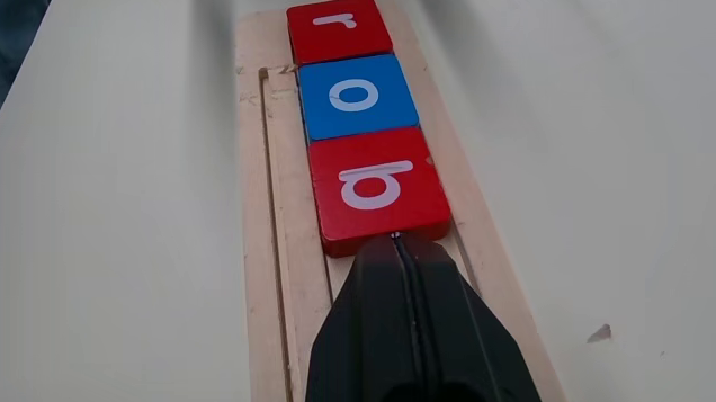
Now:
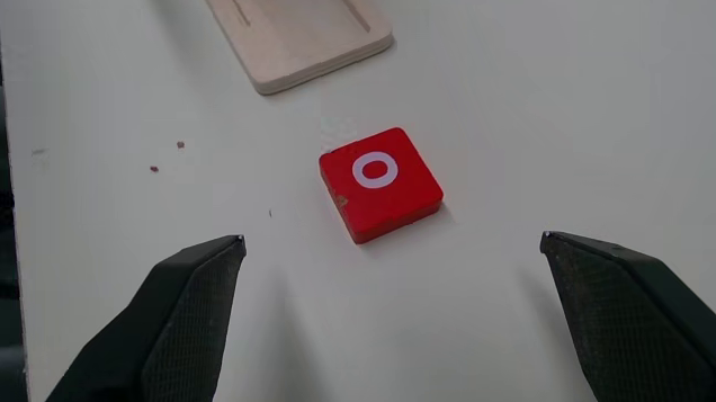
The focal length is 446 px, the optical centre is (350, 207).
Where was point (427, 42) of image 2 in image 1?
out of view
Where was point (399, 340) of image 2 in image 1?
out of view
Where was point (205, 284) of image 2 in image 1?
on the gripper
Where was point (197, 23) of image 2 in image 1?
[237, 322]
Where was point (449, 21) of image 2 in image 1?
out of view
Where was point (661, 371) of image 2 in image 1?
on the gripper
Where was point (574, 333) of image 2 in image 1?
on the gripper
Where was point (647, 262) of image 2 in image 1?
on the gripper
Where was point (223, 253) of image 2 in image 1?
on the gripper
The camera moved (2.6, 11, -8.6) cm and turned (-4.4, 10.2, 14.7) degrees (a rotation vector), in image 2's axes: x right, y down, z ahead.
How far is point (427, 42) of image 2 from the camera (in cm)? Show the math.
Same point in image 1: out of view, so can't triangulate
Depth: about 18.9 cm
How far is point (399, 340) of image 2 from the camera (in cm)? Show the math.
Same point in image 1: out of view, so can't triangulate
Depth: about 13.2 cm
